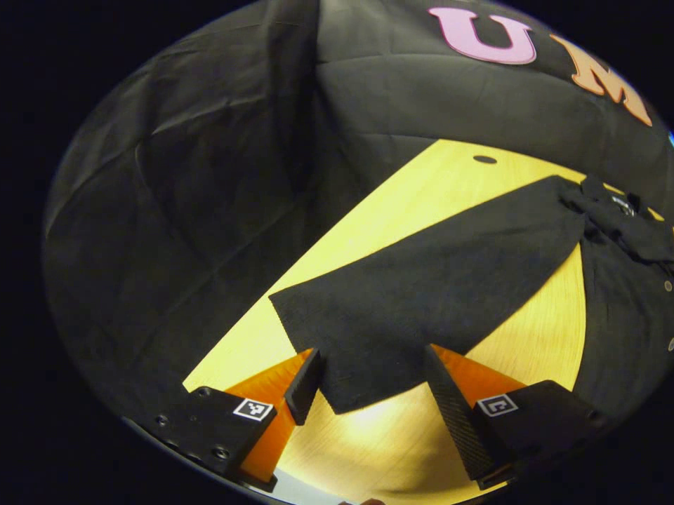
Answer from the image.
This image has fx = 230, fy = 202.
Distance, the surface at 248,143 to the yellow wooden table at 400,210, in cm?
40.8 cm
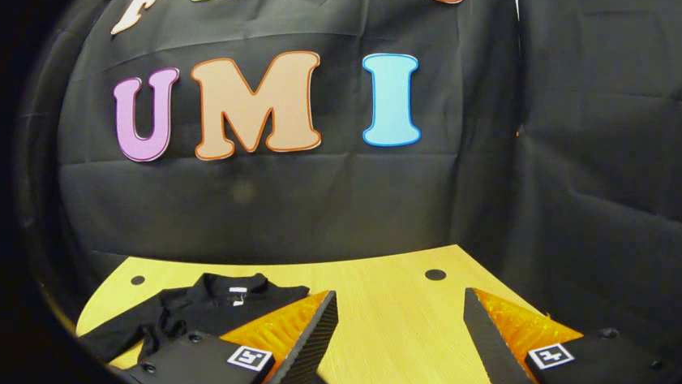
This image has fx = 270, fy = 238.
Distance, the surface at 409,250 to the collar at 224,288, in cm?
52.8 cm
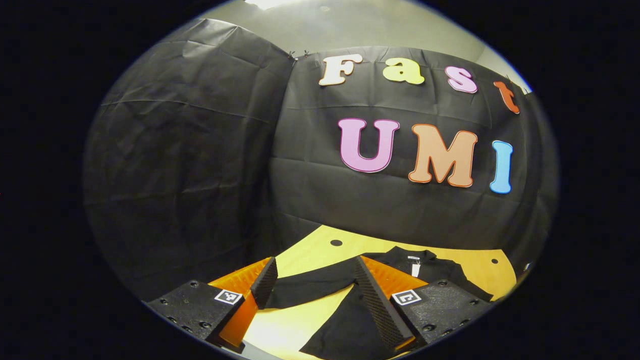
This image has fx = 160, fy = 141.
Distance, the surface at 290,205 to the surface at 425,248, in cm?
75.5 cm
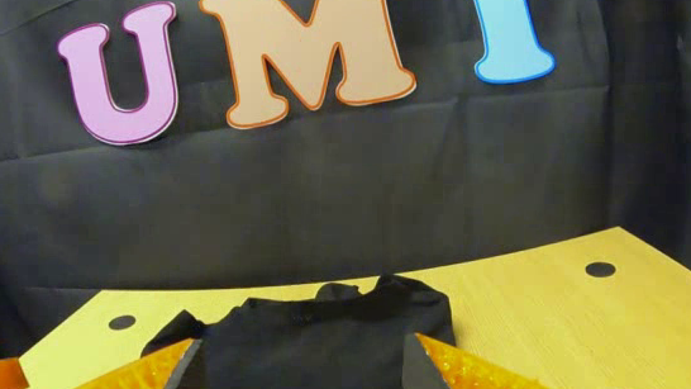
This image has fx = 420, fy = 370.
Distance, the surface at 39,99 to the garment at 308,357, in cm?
80.1 cm
